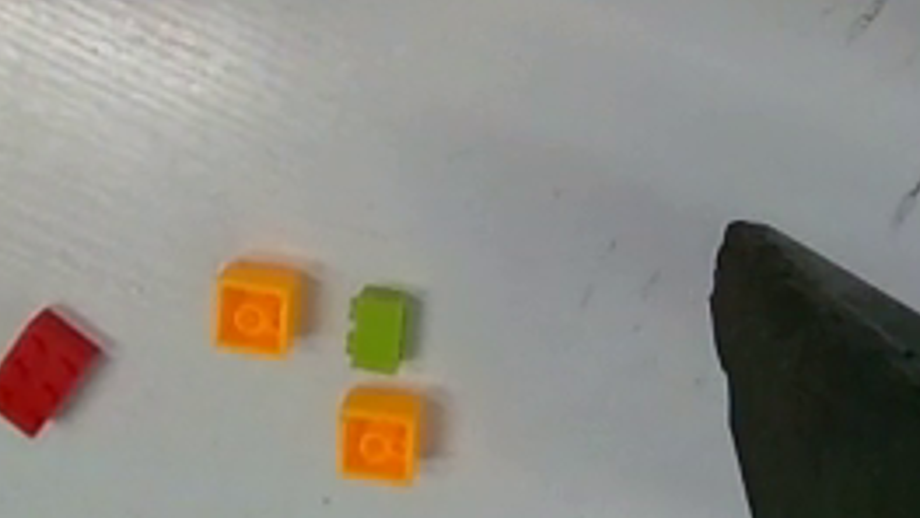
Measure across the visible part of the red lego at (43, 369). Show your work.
Real span ≈ 2.6 cm
Endpoints: (10, 419), (72, 326)
Apparent span = √((72 − 10)² + (419 − 326)²) = 112 px
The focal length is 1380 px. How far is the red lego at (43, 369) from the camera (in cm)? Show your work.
Distance = focal length × real span / apparent span = 1380 × 2.6 / 112 = 32.0 cm
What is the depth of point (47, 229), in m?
0.302
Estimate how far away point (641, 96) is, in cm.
26.6
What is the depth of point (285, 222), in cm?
28.9
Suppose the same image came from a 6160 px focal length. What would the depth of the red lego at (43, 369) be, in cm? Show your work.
Distance = focal length × real span / apparent span = 6160 × 2.6 / 112 = 143.0 cm
